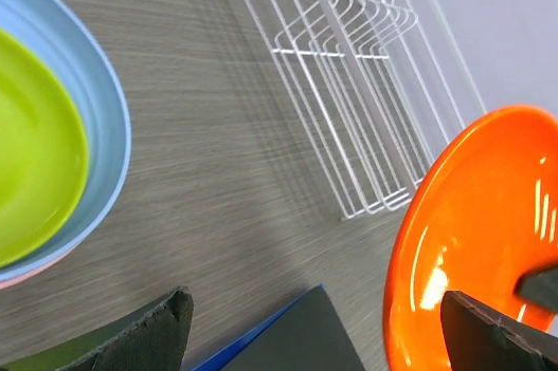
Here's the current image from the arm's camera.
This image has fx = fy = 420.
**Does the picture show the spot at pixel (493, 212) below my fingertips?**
No.

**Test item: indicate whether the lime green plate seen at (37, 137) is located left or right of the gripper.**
Left, judging by the image.

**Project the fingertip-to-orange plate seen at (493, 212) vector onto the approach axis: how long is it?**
2.7 inches forward.

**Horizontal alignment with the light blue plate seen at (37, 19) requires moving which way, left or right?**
Should be left.

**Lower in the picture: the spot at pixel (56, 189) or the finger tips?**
The finger tips are lower in the picture.

